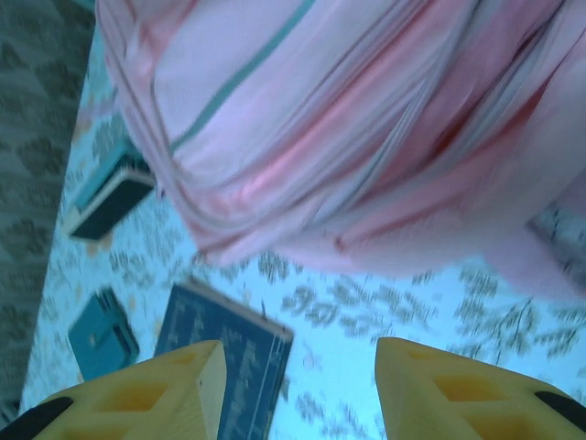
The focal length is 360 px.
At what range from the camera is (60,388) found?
17.97 inches

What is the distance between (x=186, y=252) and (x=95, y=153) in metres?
0.28

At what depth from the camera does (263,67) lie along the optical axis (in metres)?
0.20

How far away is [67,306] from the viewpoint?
1.594 feet

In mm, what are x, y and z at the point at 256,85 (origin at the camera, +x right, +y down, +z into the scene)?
(-21, -73, 196)

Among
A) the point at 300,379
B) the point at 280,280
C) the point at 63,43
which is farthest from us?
the point at 63,43

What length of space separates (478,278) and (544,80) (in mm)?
97

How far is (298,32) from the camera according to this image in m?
0.18

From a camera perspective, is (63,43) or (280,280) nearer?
(280,280)

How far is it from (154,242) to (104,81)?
0.32 meters

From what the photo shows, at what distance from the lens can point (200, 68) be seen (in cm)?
23.0

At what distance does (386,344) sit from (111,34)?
0.34 metres

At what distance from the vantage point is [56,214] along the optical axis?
2.045 ft

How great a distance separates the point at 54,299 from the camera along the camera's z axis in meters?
0.52

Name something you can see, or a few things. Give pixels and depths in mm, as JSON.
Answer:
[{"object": "book", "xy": [249, 361], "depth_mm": 261}]

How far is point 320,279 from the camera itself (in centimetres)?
24.5

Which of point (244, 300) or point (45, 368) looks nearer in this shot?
point (244, 300)

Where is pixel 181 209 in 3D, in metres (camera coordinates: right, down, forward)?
(-0.080, -0.007, 0.251)
